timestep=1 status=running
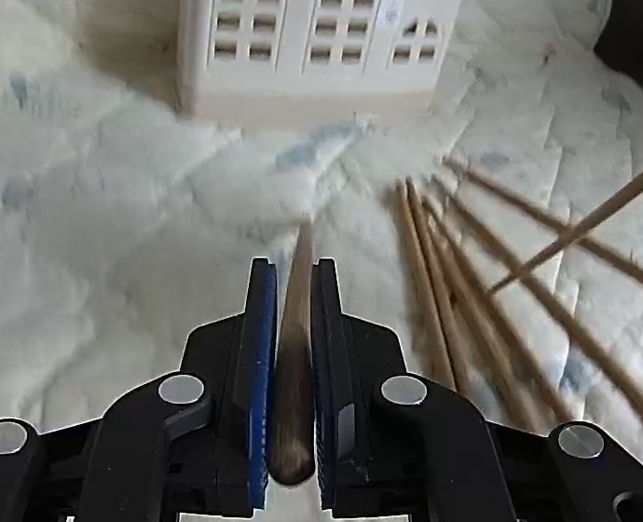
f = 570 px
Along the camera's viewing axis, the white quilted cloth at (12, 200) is 27cm out.
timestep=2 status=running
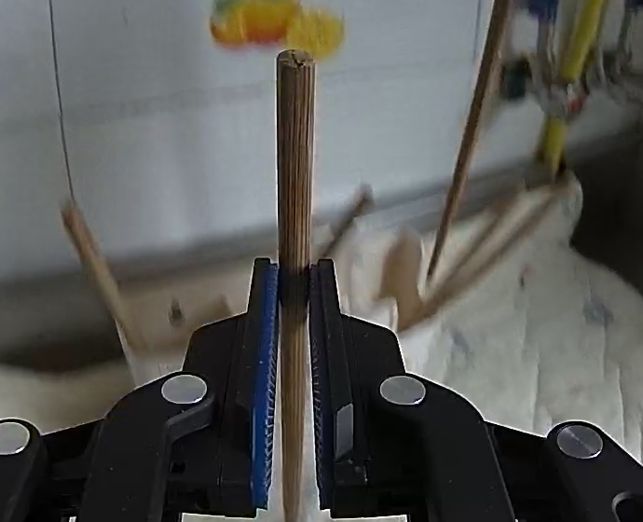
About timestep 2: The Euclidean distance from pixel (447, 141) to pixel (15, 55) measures 35cm.
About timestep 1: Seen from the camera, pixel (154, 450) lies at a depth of 7cm.
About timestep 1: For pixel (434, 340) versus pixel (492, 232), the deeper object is pixel (492, 232).
